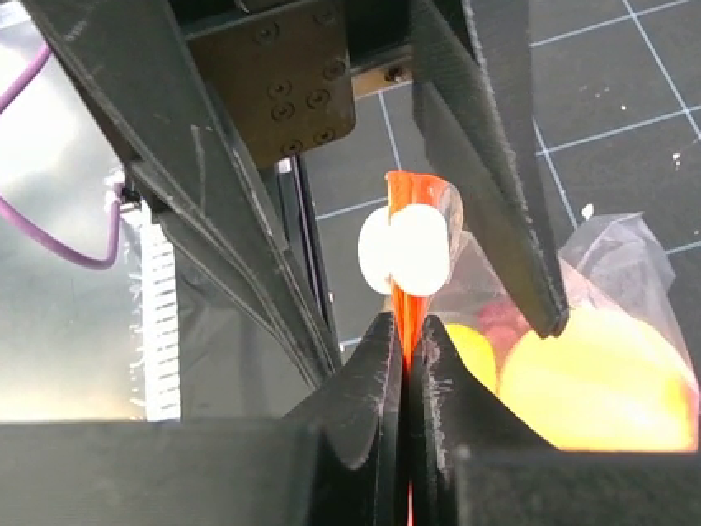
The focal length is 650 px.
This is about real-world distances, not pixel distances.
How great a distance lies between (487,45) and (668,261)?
0.34 m

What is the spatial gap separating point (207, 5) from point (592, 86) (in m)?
0.41

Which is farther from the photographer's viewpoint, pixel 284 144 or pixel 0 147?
pixel 0 147

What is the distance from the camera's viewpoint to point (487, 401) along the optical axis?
0.302 feet

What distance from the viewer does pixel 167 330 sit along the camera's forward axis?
19.06 inches

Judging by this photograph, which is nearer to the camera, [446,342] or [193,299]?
[446,342]

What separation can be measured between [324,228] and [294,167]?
0.06 metres

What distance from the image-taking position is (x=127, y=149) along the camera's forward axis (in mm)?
148

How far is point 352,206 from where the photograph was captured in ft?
1.61

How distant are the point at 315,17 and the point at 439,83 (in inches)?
1.26

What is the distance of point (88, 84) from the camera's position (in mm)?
113

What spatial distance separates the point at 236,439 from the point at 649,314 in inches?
15.65

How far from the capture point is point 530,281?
144 mm

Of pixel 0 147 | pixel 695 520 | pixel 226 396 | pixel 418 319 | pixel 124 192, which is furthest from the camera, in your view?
pixel 0 147

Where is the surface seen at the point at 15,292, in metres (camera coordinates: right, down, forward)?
(-0.264, 0.023, 0.541)

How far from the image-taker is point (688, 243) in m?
0.41

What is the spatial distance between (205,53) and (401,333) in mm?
75

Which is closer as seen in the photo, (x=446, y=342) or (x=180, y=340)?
(x=446, y=342)

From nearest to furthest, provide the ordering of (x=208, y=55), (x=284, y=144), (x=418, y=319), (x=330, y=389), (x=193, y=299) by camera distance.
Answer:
(x=330, y=389) < (x=418, y=319) < (x=208, y=55) < (x=284, y=144) < (x=193, y=299)

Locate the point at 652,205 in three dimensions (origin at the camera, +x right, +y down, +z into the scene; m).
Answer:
(0.208, -0.040, 0.425)

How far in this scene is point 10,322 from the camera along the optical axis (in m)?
0.53

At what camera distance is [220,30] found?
14.1 cm

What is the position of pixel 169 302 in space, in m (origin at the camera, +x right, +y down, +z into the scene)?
(-0.133, 0.029, 0.494)
